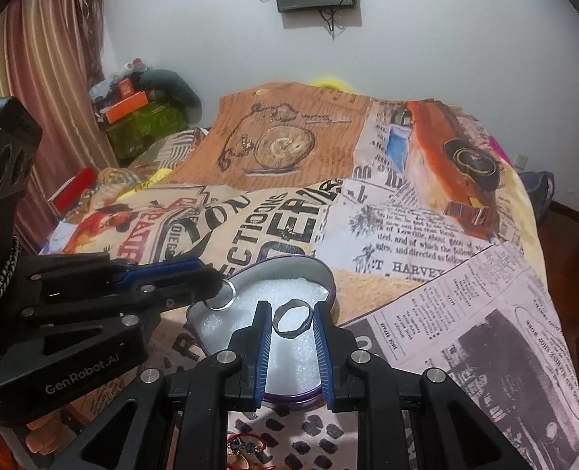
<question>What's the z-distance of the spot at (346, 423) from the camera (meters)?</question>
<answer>0.111 meters</answer>
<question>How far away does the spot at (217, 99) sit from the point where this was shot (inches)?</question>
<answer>56.5 inches</answer>
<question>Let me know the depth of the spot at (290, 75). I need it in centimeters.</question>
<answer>119.6 centimeters</answer>
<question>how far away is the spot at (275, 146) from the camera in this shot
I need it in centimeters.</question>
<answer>50.7 centimeters</answer>
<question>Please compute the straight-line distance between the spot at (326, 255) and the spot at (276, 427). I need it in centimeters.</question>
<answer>14.0 centimeters</answer>
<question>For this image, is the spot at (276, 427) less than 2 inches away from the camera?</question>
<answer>no</answer>
